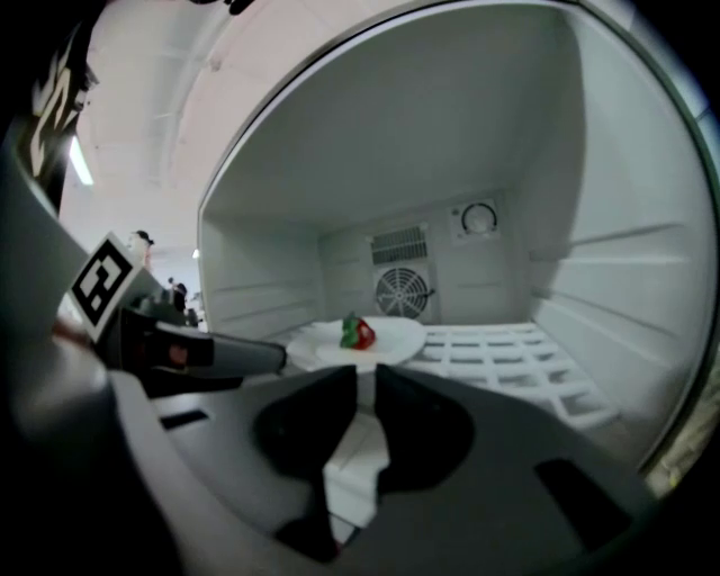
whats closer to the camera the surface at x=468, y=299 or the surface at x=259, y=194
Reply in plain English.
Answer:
The surface at x=259, y=194 is closer.
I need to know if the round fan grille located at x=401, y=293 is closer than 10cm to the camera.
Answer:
no
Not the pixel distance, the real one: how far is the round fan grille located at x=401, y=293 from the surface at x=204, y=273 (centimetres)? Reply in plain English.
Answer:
Close to 27.1cm.
